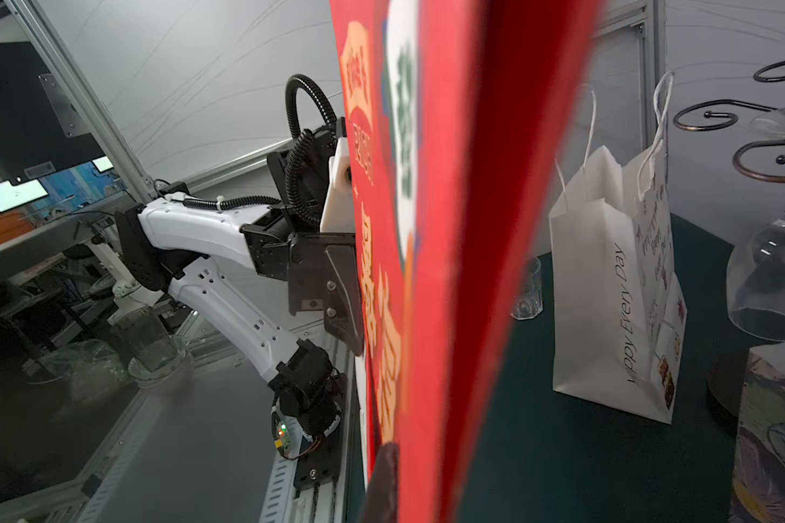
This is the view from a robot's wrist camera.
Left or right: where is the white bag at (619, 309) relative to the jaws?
Right.
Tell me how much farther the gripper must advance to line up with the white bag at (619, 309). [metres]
Approx. 0.299 m.
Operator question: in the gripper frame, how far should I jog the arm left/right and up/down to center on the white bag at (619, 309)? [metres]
Right 0.259 m / down 0.155 m.
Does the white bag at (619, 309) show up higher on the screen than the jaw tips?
Yes.
